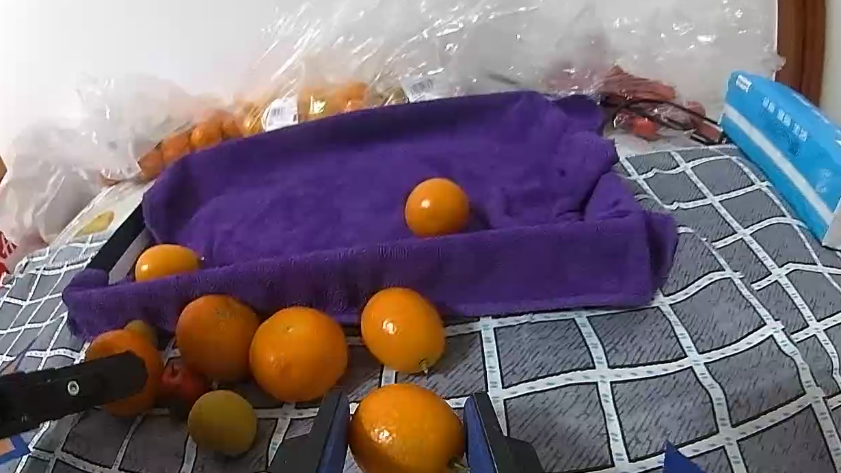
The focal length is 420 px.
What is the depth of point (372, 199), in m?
0.271
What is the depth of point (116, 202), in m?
0.405
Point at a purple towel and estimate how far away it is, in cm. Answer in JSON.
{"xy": [290, 215], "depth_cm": 27.7}
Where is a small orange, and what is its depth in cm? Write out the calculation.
Location: (297, 351)
Edges: (298, 307), (298, 401)
Size in pixels = 401 − 307 = 94 px
Actual size ≈ 3.8 cm
Distance = focal length × actual size / size in pixels = 420 × 3.8 / 94 = 17.0 cm
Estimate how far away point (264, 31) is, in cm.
37.9
